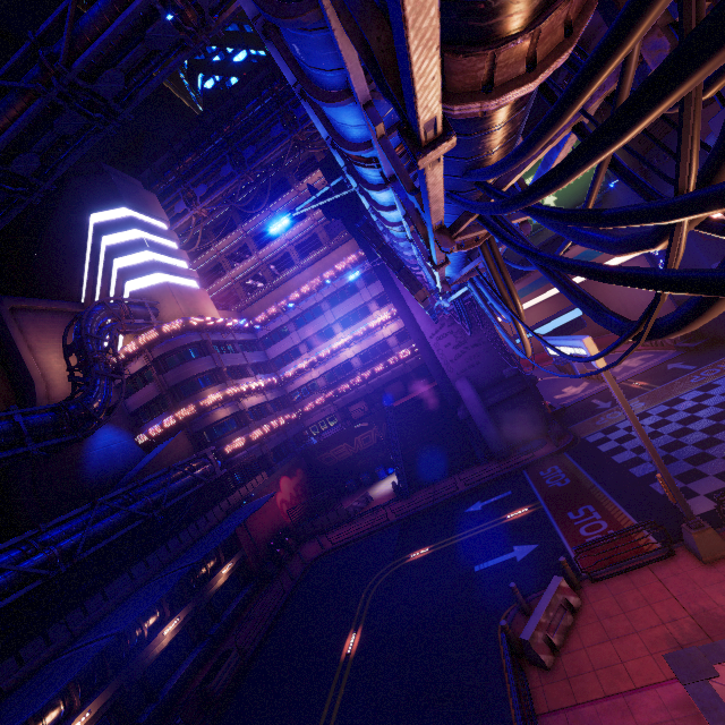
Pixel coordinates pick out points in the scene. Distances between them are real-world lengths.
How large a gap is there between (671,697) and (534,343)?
154 feet

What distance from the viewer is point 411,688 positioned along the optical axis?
1188 centimetres

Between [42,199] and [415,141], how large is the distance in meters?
63.3

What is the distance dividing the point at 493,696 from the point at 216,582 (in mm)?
18763

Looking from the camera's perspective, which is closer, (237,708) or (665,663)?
(665,663)

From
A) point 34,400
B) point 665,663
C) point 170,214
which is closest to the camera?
point 665,663

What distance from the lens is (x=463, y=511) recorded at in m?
21.5

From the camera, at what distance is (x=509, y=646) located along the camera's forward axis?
10.1 meters

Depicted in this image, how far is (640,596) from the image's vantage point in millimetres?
10547

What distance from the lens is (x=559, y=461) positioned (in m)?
21.2

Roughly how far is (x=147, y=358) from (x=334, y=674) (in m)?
29.0

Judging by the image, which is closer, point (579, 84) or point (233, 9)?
point (579, 84)

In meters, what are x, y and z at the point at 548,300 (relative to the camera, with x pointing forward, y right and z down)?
(45.09, 23.18, -7.68)

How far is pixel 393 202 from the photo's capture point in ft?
34.1

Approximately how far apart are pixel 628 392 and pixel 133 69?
3274 centimetres

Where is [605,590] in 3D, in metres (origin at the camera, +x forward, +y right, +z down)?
(11.32, 7.59, 7.13)

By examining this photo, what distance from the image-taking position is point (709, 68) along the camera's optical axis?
40.1 inches

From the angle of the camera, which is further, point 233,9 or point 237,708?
point 237,708

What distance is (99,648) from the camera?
12.8 meters

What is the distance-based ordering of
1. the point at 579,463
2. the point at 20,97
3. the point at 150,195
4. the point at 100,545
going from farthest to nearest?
the point at 150,195 > the point at 579,463 > the point at 100,545 > the point at 20,97

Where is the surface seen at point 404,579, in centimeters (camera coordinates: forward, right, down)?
(1798, 211, 1076)

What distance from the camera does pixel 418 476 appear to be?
29.2m

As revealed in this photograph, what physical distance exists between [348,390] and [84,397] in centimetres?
2551
